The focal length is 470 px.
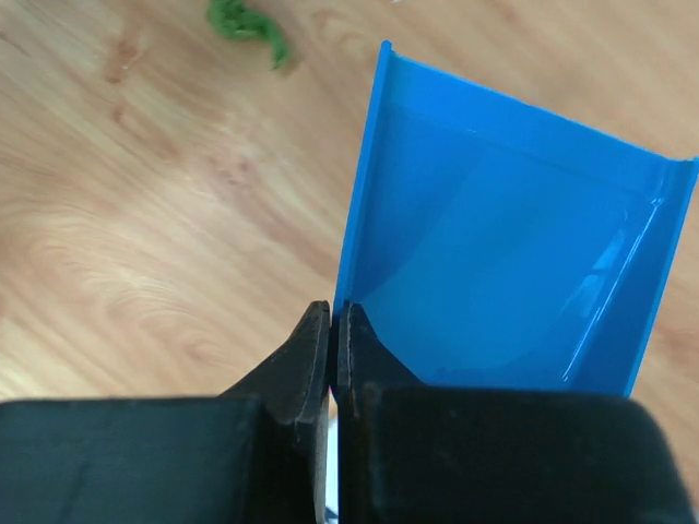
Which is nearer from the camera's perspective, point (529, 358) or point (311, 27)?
point (529, 358)

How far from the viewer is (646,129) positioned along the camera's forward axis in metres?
0.280

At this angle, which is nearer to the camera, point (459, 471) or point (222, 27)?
point (459, 471)

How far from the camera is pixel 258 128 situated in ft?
0.881

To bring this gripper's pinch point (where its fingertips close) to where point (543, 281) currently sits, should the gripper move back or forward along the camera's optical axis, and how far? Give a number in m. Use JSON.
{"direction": "forward", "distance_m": 0.027}

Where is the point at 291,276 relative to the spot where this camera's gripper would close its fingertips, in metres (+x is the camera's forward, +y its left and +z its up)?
(0.131, 0.024, 0.008)

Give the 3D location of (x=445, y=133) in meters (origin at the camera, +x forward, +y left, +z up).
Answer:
(0.158, -0.032, 0.043)

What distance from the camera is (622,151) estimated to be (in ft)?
0.563

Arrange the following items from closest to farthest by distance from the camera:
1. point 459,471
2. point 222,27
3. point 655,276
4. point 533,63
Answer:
point 459,471, point 655,276, point 222,27, point 533,63

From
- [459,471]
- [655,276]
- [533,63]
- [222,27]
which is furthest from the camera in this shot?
[533,63]

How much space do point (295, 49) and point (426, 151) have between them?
0.480ft

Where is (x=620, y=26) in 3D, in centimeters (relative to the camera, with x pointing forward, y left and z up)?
(27.2, -15.6, 13.5)

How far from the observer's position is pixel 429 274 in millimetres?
167

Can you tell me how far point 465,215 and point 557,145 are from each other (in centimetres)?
4.1

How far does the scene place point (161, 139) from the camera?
0.874 feet

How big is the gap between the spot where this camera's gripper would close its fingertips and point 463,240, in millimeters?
60

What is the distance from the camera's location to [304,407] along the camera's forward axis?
0.072 meters

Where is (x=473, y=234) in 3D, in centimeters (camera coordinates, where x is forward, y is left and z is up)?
(16.7, -4.4, 1.0)

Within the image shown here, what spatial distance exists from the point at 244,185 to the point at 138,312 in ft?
0.330

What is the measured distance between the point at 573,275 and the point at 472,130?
0.068m

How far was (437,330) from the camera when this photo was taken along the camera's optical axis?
0.562ft

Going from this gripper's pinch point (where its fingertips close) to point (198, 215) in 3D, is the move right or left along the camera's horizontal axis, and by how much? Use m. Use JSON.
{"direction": "left", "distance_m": 0.078}

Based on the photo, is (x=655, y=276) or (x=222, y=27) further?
(x=222, y=27)

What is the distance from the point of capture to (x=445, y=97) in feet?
0.508

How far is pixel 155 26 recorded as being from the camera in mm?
259

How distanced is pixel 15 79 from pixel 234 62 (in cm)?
12.6

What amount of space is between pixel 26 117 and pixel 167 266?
0.117m
